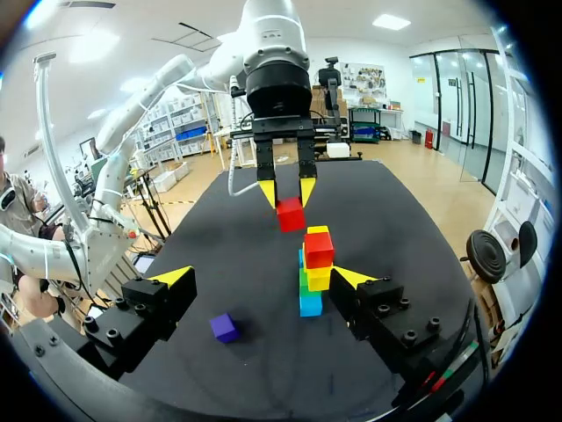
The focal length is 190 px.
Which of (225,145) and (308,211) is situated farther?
(225,145)

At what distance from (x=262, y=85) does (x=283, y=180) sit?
0.47 meters

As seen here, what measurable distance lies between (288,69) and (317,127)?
3.40 inches

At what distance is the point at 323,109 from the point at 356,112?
85.4cm

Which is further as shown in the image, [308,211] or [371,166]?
[371,166]

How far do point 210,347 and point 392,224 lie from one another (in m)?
0.43

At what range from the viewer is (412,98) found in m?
3.06

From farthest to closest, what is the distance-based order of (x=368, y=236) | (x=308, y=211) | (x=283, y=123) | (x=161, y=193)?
1. (x=161, y=193)
2. (x=308, y=211)
3. (x=368, y=236)
4. (x=283, y=123)

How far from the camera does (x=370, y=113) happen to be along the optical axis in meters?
3.40

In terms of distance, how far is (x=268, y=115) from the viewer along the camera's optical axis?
208mm

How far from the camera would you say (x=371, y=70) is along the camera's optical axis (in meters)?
3.02

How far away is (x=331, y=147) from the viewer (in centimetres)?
234.2

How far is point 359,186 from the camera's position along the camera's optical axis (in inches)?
20.11

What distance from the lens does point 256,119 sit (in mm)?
216

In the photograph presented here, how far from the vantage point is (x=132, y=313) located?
0.155 ft

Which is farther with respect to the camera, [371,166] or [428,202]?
[428,202]

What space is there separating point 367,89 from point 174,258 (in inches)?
190.38

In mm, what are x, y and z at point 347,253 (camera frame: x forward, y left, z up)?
(317, -146, -92)

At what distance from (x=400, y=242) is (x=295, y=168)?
0.47 metres

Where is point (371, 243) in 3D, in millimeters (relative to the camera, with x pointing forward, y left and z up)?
(325, -205, -77)

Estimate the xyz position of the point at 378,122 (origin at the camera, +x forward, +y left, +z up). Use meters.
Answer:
(3.446, -2.539, 1.889)

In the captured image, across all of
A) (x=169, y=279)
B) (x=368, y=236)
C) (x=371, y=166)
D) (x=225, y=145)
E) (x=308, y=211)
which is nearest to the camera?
(x=169, y=279)

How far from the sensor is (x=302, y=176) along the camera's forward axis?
0.22 m
